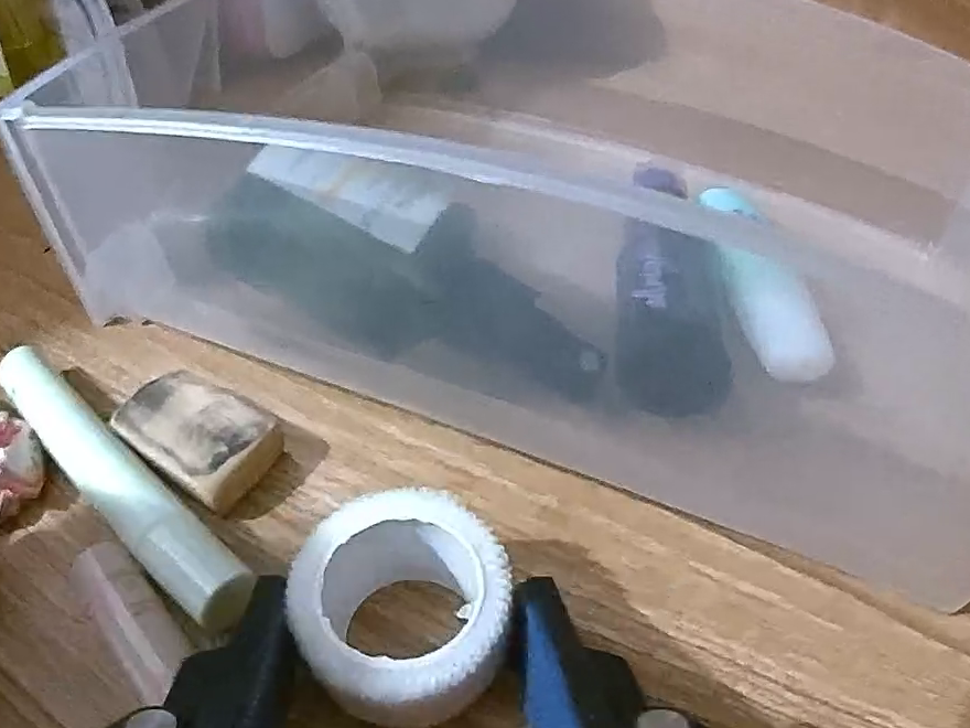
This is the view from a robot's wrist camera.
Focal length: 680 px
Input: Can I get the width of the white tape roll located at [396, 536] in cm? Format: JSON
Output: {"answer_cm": 3.9}
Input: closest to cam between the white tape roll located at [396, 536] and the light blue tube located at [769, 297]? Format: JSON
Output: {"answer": "light blue tube"}
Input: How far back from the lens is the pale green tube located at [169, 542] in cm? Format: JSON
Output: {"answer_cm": 13.3}
